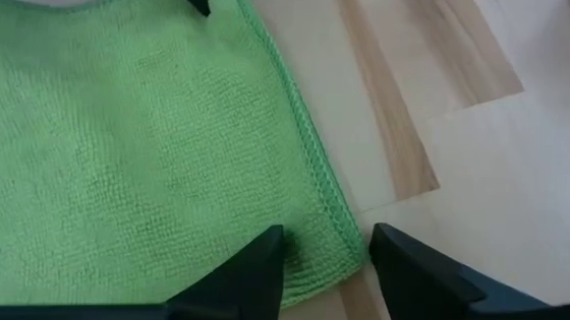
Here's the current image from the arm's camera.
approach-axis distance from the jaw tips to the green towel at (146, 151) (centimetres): 2.5
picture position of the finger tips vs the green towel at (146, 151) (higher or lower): lower
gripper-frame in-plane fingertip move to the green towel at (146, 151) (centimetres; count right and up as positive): (-6.8, 2.4)
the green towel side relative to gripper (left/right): left
